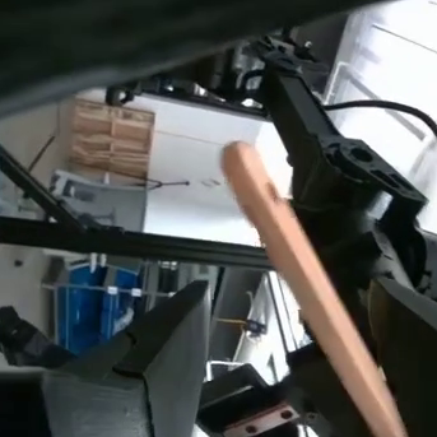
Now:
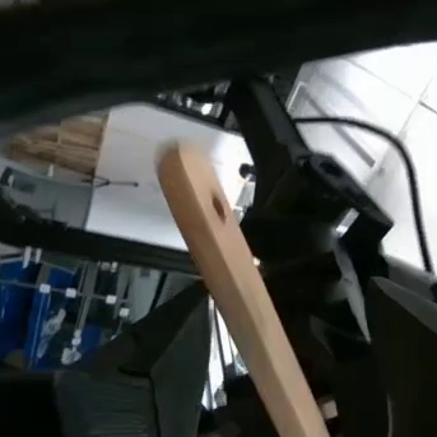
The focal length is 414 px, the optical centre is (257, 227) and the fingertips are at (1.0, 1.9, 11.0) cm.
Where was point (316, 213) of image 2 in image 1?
[352, 197]
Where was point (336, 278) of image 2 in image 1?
[377, 256]
